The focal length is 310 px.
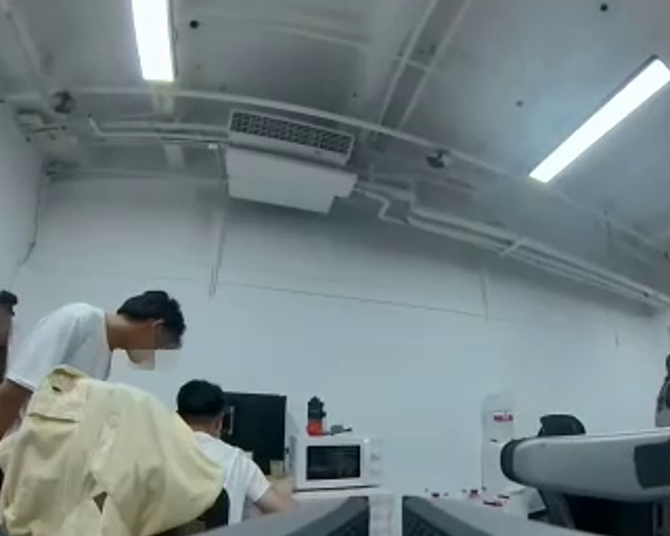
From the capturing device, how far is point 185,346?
7.730ft

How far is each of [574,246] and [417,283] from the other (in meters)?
2.281

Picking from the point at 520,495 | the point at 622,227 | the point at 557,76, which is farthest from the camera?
the point at 622,227

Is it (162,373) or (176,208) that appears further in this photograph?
(176,208)

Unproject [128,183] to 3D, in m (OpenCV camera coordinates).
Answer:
(-1.927, -0.851, 2.844)

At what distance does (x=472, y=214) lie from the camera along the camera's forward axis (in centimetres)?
318.2

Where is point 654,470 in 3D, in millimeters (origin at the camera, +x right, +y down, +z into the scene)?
(136, 80, 75)

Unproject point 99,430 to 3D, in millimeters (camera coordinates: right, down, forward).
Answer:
(-389, 233, 415)

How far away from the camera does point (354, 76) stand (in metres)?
2.369

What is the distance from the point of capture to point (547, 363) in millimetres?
2881

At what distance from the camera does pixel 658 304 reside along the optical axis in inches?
133.29

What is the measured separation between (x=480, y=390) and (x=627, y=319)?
3149mm

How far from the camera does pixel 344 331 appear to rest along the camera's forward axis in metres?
2.653

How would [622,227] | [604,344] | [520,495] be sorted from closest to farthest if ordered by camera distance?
1. [520,495]
2. [622,227]
3. [604,344]

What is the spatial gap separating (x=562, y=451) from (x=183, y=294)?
9.099ft

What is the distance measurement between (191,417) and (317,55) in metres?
2.443

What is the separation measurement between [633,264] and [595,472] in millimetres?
5514

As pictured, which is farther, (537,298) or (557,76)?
(537,298)

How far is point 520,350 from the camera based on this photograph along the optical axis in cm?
288.9

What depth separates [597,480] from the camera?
88 millimetres

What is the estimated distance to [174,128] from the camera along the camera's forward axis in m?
2.441

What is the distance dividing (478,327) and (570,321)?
148.2 centimetres

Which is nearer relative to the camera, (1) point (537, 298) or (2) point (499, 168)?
(2) point (499, 168)
